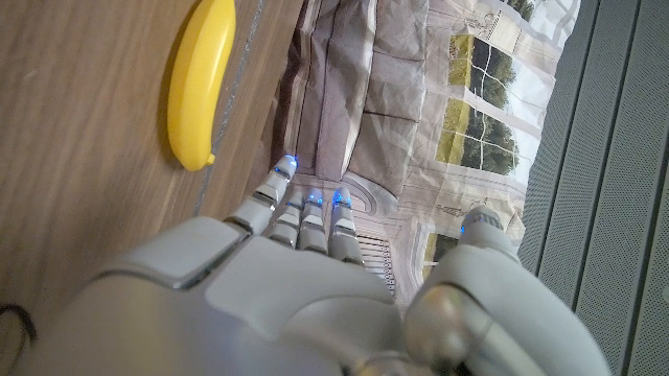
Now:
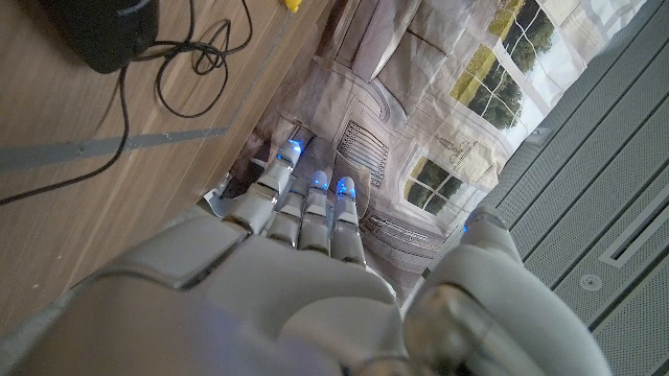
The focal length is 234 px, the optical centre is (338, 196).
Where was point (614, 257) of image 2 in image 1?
out of view
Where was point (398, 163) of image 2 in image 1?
[406, 252]
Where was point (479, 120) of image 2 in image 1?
[479, 174]
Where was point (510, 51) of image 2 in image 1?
[480, 94]
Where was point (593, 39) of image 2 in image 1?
[548, 54]
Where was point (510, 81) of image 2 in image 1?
[493, 122]
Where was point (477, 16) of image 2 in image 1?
[431, 73]
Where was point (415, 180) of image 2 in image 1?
[432, 263]
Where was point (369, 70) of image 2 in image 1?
[336, 167]
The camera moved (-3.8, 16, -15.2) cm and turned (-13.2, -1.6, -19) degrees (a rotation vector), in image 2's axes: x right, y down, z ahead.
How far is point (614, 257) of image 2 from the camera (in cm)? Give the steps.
Match in image 1: out of view, so can't triangulate
Depth by eye: about 105.3 cm
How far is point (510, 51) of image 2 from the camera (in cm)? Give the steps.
Match in image 1: (480, 94)
Lens distortion: small, but non-square pixels can throw off triangulation
Depth by eye: about 72.0 cm
